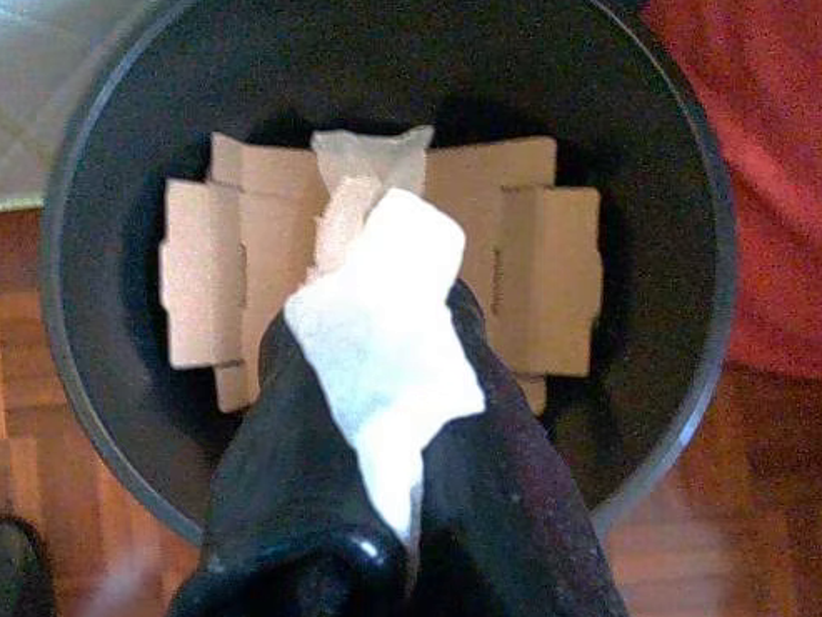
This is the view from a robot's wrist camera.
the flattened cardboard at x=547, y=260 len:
0.097 metres
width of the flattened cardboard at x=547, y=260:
0.058 metres
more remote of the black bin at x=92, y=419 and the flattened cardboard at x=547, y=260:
The flattened cardboard
